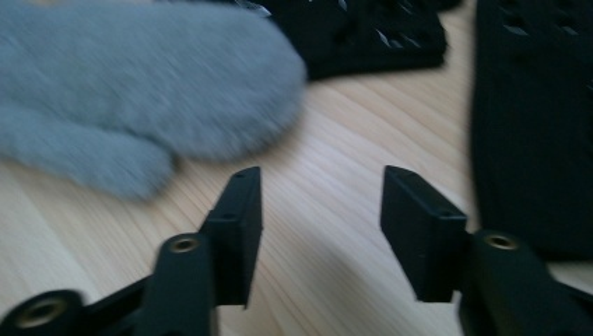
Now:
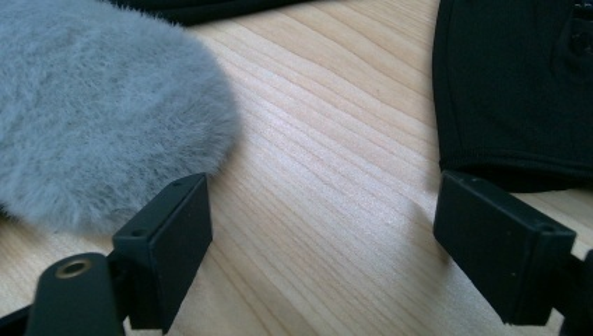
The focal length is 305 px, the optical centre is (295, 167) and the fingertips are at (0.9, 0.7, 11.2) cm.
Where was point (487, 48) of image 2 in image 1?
[519, 135]
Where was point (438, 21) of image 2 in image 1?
[474, 103]
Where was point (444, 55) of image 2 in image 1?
[481, 139]
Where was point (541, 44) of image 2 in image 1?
[564, 133]
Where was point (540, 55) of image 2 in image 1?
[563, 143]
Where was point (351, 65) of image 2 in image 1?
[398, 141]
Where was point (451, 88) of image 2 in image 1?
[489, 171]
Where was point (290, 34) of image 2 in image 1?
[341, 109]
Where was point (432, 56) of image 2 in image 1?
[472, 138]
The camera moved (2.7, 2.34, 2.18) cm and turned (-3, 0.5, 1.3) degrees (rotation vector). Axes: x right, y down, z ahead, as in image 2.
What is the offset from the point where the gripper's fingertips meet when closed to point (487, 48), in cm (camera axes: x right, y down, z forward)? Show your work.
In image 1: (519, 135)
Lens distortion: small
Without the rotation = (519, 135) rotated by (3, -0.5, -1.3) degrees = (516, 114)
Shift in y = 114 − 48 = 66 px
Pixels from centre = 114 − 167 = -53 px
Depth = (focal length × move down − pixels from centre × move ahead) ÷ shift = (305 × 2.34 − (-53) × 2.18) ÷ 66 = (713.7 − (-115.54)) ÷ 66 = 829.24 ÷ 66 = 12.6 cm
Right of the camera = (x − centre x) × depth ÷ focal length = (487 − 295) × 12.6 ÷ 305 = 7.9 cm
Down from the camera = (y − centre y) × depth ÷ focal length = (48 − 167) × 12.6 ÷ 305 = -4.9 cm
From the fingertips = (right, down, depth) − fingertips = (7.9, -4.9, 12.6) − (0.9, 0.7, 11.2) = (7.0, -5.6, 1.4) cm
Between the fingers? no
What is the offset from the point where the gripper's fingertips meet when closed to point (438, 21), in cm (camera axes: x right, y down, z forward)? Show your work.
In image 1: (474, 103)
Lens distortion: small
Without the rotation = (474, 103) rotated by (3, -0.5, -1.3) degrees = (471, 82)
Shift in y = 82 − 21 = 61 px
Pixels from centre = 82 − 167 = -85 px
Depth = (focal length × move down − pixels from centre × move ahead) ÷ shift = (305 × 2.34 − (-85) × 2.18) ÷ 61 = (713.7 − (-185.3)) ÷ 61 = 899 ÷ 61 = 14.7 cm
Right of the camera = (x − centre x) × depth ÷ focal length = (438 − 295) × 14.7 ÷ 305 = 6.9 cm
Down from the camera = (y − centre y) × depth ÷ focal length = (21 − 167) × 14.7 ÷ 305 = -7.0 cm
From the fingertips = (right, down, depth) − fingertips = (6.9, -7.0, 14.7) − (0.9, 0.7, 11.2) = (6.0, -7.7, 3.5) cm
Between the fingers? no
